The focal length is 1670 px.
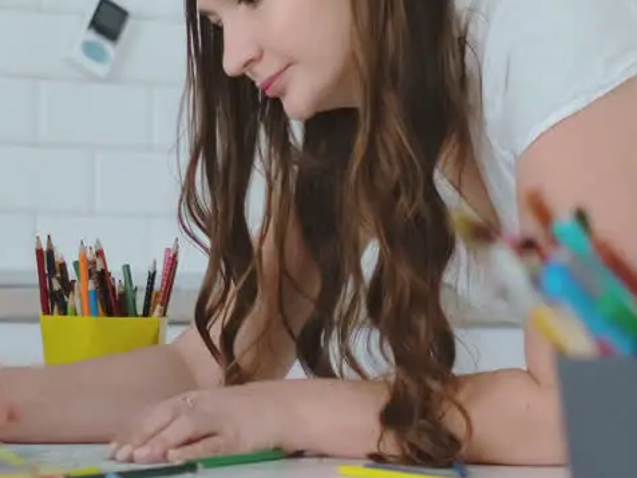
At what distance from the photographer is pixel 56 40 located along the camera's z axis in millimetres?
2709

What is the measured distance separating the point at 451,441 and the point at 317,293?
1.30 ft

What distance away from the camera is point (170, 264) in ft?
5.07

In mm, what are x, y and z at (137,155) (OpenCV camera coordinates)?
(-303, -138, 2777)

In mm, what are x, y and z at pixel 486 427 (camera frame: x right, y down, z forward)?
(111, 125, 1121)

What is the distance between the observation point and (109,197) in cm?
275

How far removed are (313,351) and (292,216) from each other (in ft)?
0.41

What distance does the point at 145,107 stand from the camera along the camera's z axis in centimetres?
278

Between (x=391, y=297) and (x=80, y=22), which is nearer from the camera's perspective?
(x=391, y=297)

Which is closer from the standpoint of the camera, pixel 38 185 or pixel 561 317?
pixel 561 317

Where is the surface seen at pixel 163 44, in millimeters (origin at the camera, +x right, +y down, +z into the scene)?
(-261, -328, 2806)

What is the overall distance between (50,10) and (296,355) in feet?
4.42

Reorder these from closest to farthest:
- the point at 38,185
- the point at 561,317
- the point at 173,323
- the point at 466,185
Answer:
the point at 561,317, the point at 466,185, the point at 173,323, the point at 38,185

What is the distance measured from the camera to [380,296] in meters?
1.26

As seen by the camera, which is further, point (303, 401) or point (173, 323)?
point (173, 323)

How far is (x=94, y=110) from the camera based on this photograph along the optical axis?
2.74 m

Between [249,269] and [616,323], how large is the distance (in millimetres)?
842

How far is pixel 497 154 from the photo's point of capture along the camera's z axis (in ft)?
4.29

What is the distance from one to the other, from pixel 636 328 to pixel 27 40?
2.17 m

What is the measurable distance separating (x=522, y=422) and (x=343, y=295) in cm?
36

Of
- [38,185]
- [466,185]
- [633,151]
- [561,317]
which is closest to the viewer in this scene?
[561,317]

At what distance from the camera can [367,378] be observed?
1.27m

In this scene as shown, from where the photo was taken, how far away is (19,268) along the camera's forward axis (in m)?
2.67
